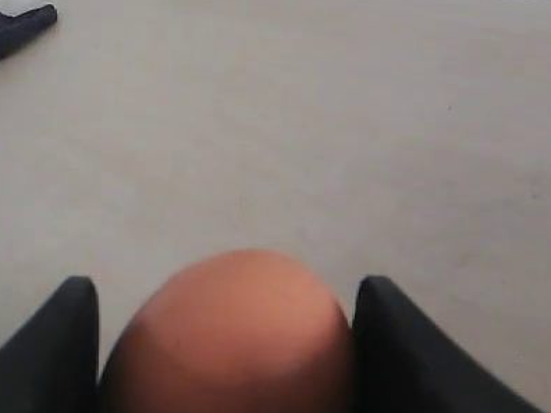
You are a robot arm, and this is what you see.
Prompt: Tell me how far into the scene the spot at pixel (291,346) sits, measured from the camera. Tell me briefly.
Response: 11.0cm, roughly.

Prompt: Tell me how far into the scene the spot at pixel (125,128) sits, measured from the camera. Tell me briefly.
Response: 51.1cm, roughly.

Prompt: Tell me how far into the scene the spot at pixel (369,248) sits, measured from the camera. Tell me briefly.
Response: 35.2cm, roughly.

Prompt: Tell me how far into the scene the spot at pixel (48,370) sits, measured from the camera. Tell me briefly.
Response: 8.7cm, roughly.

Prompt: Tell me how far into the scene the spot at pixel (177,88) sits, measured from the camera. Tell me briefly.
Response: 54.6cm, roughly.

